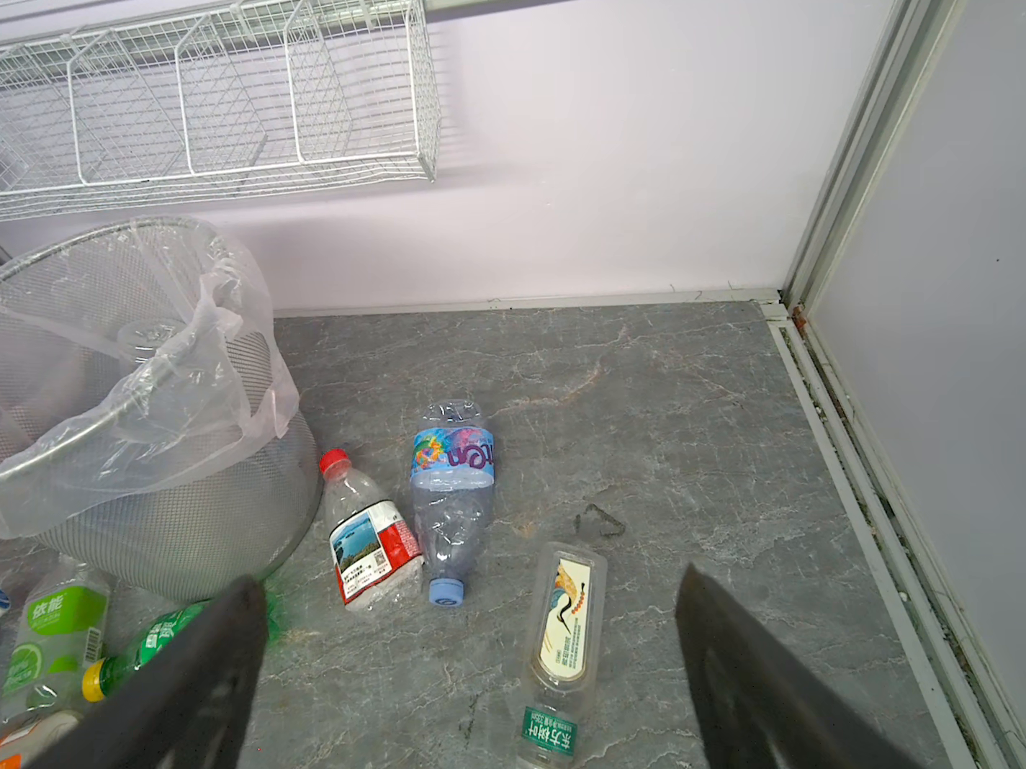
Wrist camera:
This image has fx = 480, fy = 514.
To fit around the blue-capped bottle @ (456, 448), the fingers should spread 8.2 centimeters.
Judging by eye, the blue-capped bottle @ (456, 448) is 51.6 centimeters from the camera.
